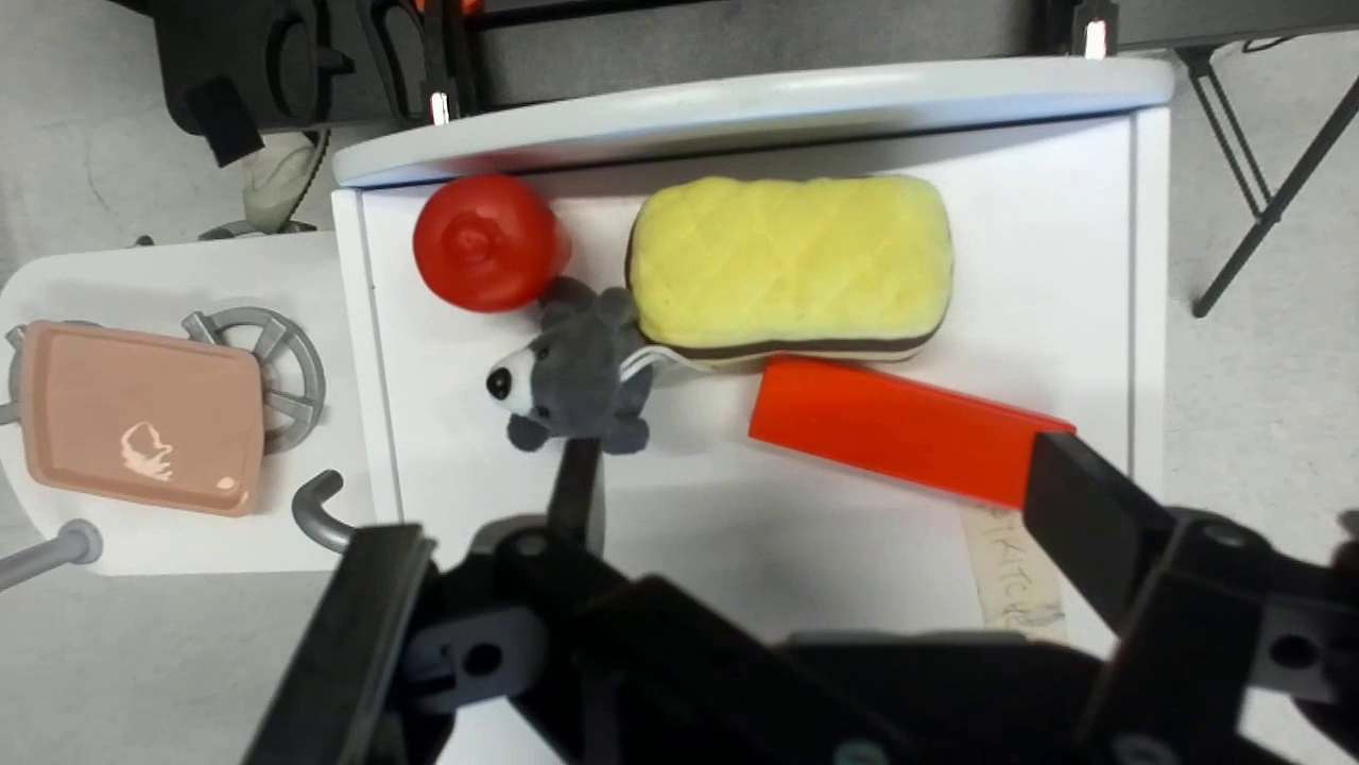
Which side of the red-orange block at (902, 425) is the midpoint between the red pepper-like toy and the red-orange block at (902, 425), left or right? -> left
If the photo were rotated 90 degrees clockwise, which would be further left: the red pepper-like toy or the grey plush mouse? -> the grey plush mouse
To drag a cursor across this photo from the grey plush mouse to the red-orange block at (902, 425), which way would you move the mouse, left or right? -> right
